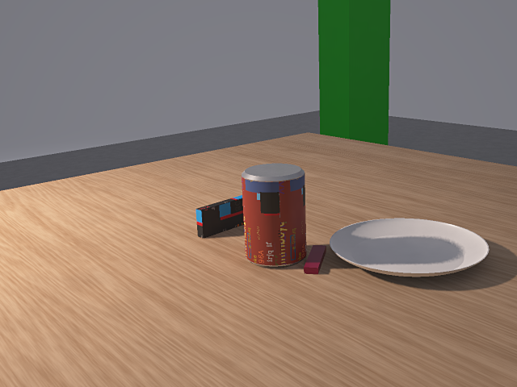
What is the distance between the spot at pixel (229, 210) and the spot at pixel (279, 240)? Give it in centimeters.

16

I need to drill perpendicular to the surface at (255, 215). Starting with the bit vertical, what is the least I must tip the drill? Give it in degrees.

90

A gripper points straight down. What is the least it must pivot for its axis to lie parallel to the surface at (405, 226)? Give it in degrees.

61

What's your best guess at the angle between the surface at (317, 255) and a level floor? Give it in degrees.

1

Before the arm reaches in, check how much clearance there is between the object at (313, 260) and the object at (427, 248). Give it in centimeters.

1

